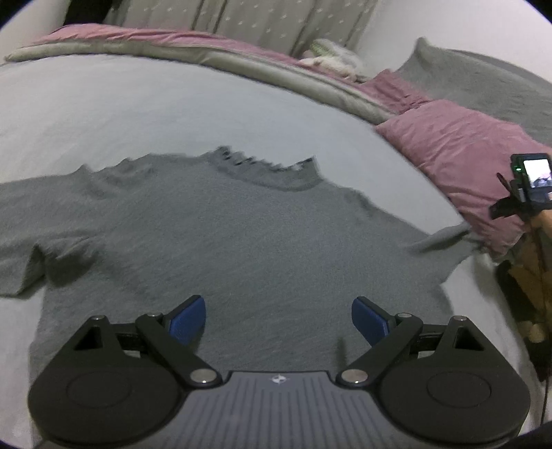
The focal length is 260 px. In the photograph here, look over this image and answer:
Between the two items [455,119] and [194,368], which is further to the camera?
[455,119]

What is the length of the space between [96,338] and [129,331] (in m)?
0.014

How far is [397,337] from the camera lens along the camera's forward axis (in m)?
0.077

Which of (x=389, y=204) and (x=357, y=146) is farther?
(x=357, y=146)

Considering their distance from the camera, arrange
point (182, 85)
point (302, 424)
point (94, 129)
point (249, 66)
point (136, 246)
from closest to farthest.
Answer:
point (302, 424)
point (136, 246)
point (94, 129)
point (182, 85)
point (249, 66)

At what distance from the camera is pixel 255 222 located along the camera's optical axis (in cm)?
24.2

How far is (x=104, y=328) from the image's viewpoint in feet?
0.241

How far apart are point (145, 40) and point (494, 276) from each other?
123.5 cm

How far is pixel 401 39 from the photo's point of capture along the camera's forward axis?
4.459ft

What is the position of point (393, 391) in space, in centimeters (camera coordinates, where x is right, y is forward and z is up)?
(2.8, 4.9, -3.7)

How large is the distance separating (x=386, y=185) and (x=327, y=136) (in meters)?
0.180

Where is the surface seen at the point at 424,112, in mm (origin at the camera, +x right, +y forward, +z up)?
(516, 717, 440)

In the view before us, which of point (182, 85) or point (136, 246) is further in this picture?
point (182, 85)

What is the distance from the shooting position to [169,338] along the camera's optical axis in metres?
0.076

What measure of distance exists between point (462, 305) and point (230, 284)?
30.7cm

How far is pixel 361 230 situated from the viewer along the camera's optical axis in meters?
0.300

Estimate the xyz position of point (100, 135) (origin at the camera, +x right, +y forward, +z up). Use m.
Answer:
(-0.232, 0.258, 0.135)

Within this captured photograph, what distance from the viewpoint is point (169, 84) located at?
1.569 ft

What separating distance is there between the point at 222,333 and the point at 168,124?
31.5 cm

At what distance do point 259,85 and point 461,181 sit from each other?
0.671 metres

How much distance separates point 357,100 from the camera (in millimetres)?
868

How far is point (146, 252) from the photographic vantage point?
0.567 ft

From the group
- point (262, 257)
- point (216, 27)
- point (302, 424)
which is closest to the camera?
point (302, 424)
